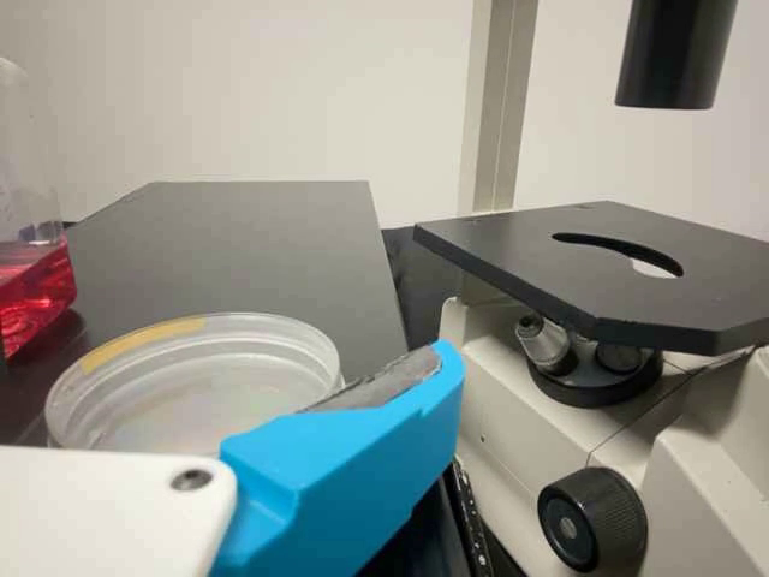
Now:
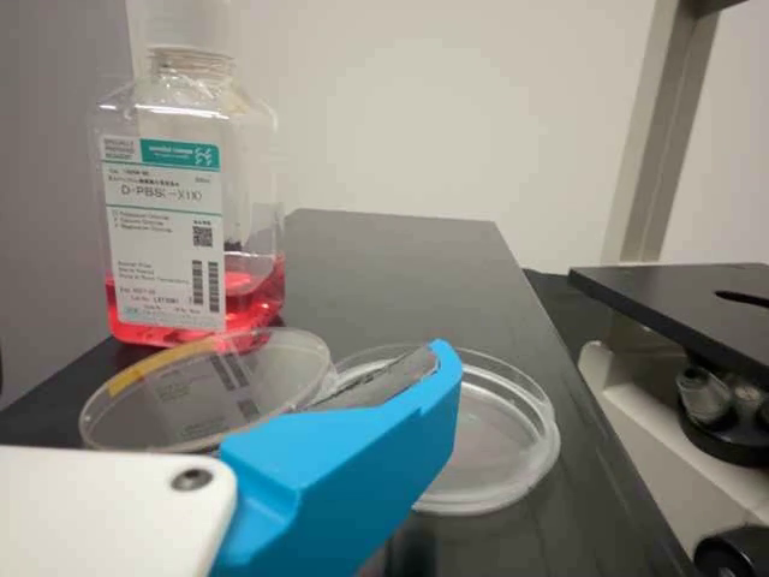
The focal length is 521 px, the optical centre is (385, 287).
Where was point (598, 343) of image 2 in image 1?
[455, 298]
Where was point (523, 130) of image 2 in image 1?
[403, 83]
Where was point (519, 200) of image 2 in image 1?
[408, 157]
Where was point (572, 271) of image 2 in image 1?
[416, 226]
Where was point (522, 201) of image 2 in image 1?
[410, 158]
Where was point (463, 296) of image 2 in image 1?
[306, 265]
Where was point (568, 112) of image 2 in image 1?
[446, 62]
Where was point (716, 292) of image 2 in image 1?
[554, 236]
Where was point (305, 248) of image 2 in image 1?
[140, 226]
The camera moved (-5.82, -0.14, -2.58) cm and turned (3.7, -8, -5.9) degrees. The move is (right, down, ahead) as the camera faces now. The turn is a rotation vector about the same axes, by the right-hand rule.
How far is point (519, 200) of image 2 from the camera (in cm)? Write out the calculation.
In image 1: (408, 157)
Lens distortion: small
With the camera's turn undone = (408, 157) rotated by (-3.7, 8, 5.9) degrees = (493, 197)
Shift in x = 493 − 519 = -26 px
Pixels from centre = 493 − 385 = 108 px
Depth = (focal length × move right − pixels from centre × move ahead) / shift = (521 × (-5.82) − 108 × (-2.58)) / (-26) = (-3032.22 − (-278.64)) / (-26) = -2753.58 / (-26) = 105.9 cm
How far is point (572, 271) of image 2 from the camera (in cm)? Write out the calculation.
In image 1: (416, 226)
Lens distortion: small
With the camera's turn undone = (416, 226) rotated by (-3.7, 8, 5.9) degrees = (494, 266)
Shift in x = 494 − 572 = -78 px
Pixels from centre = 494 − 385 = 109 px
Depth = (focal length × move right − pixels from centre × move ahead) / shift = (521 × (-5.82) − 109 × (-2.58)) / (-78) = (-3032.22 − (-281.22)) / (-78) = -2751 / (-78) = 35.3 cm
